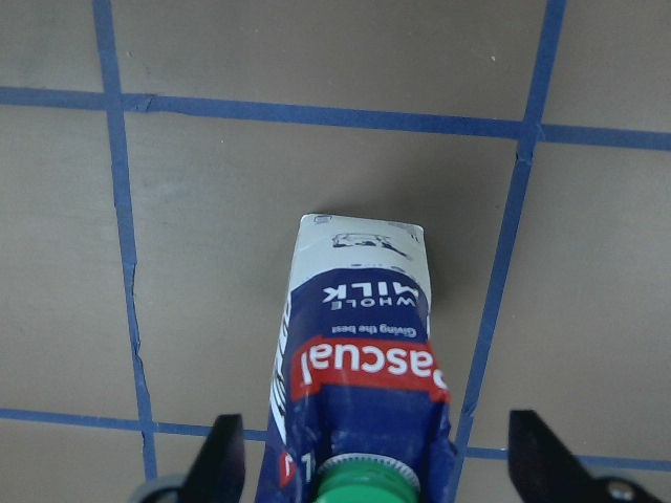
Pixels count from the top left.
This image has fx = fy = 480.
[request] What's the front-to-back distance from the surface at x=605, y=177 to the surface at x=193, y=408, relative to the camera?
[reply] By about 3.1 inches.
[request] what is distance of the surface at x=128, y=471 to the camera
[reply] Roughly 15.3 inches.
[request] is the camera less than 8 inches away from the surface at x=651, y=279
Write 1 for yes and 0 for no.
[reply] 0
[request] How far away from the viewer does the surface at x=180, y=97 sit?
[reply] Depth: 10.8 inches.
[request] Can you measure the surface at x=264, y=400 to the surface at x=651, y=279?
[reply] My estimate is 10.8 inches.
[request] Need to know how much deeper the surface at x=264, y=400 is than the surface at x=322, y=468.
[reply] I'd say 8.6 inches.
